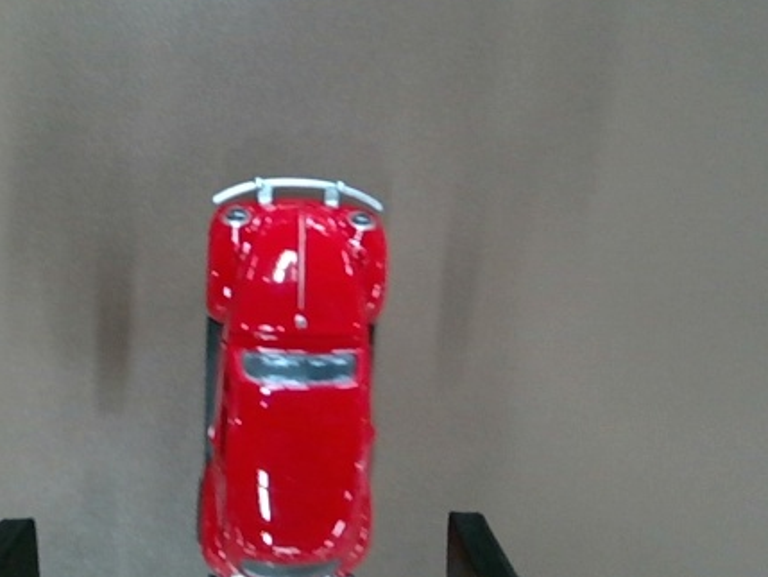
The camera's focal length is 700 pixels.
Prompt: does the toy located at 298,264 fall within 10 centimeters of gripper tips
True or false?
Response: True.

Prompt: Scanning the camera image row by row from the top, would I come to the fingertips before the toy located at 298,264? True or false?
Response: False.

